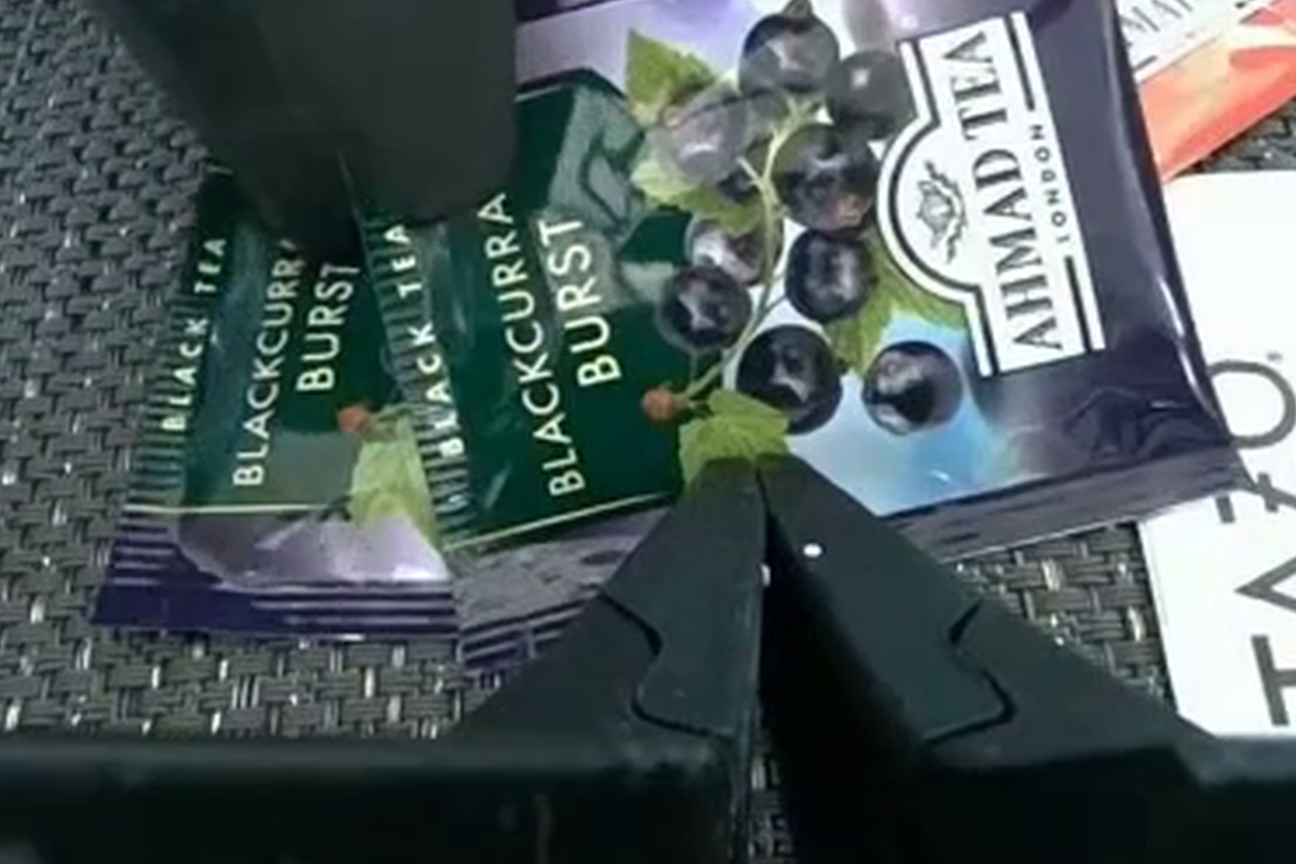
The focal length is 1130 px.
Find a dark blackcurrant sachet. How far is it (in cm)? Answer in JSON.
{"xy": [810, 256], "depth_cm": 11.1}
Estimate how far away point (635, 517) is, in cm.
10.4
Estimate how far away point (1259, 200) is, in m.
0.113
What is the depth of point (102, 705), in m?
0.101
